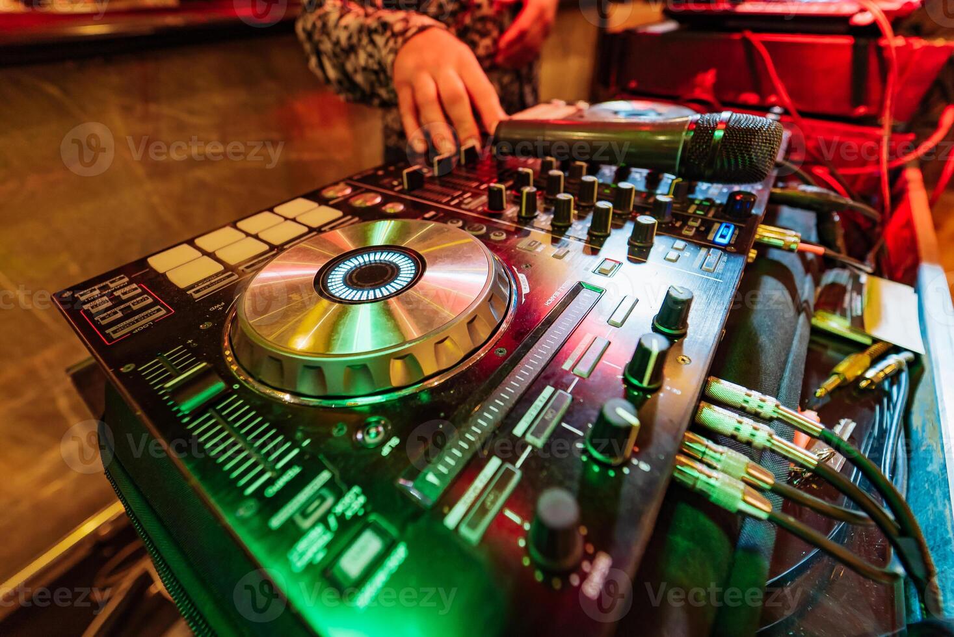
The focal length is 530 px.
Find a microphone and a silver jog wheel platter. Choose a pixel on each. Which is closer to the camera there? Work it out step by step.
Microphone: pixel (655, 145), depth ≈ 33.6 cm
Silver jog wheel platter: pixel (369, 309), depth ≈ 22.6 cm
Comparison: 22.6 < 33.6
Closer: silver jog wheel platter
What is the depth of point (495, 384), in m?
0.217
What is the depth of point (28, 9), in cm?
37.5
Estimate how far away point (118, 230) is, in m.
0.449
